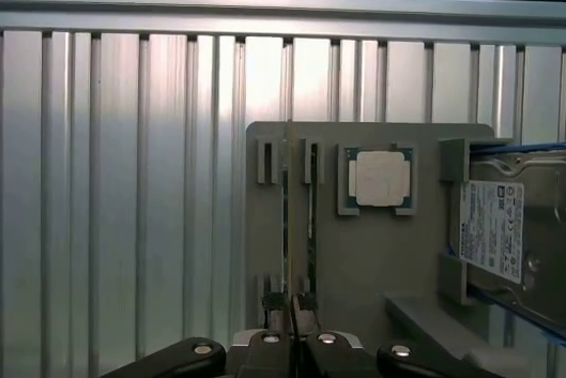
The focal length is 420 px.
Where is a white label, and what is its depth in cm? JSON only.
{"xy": [491, 210], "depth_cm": 28.5}
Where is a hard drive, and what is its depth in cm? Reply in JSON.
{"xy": [524, 216], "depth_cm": 25.1}
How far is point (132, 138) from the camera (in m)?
0.350
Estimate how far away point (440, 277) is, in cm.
34.7
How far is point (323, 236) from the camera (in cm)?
34.6
